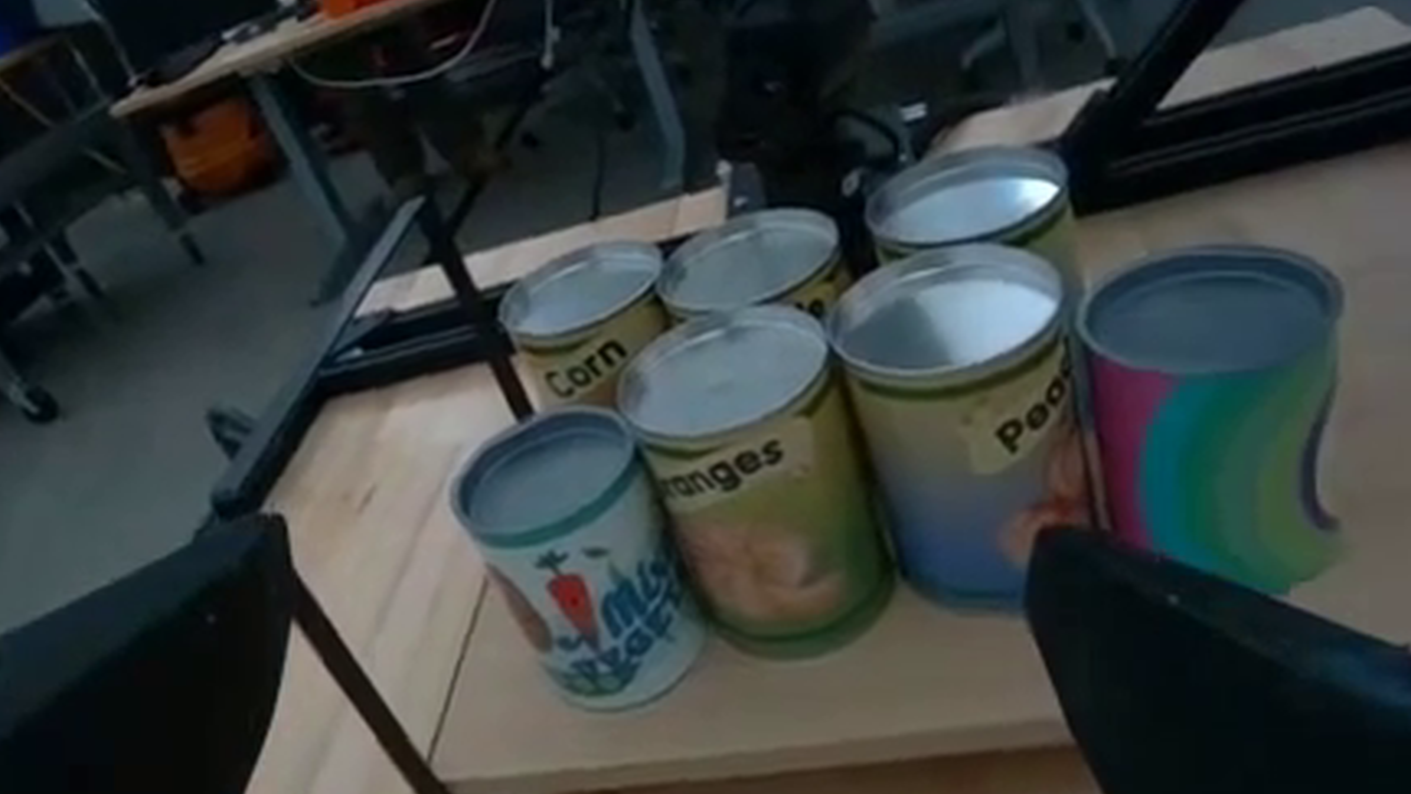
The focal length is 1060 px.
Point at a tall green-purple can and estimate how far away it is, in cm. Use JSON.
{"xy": [1213, 321], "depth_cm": 29.2}
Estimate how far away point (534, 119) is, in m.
3.86
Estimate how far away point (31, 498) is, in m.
3.00
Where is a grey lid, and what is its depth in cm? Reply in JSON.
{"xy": [733, 364], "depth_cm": 33.1}
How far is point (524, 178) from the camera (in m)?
3.66
